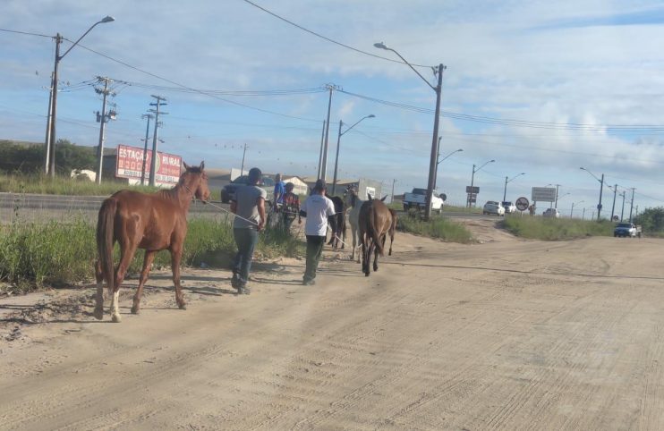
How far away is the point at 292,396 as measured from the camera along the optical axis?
585 cm

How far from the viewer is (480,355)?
7.52 m

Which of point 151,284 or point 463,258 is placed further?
point 463,258

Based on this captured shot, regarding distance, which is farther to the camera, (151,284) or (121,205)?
(151,284)

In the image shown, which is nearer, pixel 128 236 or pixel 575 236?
pixel 128 236

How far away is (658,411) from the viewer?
5.82 m

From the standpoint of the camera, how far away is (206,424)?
5.13 m

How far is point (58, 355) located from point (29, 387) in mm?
938

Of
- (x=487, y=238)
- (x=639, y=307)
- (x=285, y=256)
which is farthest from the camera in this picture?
(x=487, y=238)

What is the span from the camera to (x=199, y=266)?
43.3 ft

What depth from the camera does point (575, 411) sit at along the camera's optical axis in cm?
579

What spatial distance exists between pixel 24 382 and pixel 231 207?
5.27 metres

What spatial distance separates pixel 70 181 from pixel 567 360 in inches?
1459

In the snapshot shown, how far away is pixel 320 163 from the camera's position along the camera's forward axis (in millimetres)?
55062

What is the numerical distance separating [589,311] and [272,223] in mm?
8919

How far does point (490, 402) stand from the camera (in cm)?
593

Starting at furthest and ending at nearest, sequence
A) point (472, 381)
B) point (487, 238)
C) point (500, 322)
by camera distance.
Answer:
point (487, 238)
point (500, 322)
point (472, 381)

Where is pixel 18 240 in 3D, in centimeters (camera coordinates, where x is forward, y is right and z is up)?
(973, -460, -37)

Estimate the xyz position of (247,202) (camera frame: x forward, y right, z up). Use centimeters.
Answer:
(1057, -135, 21)

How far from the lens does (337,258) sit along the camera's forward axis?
1730 cm

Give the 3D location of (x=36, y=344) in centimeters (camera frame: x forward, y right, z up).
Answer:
(692, -309, -135)

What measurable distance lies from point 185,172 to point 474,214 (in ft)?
212

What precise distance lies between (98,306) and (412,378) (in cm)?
386
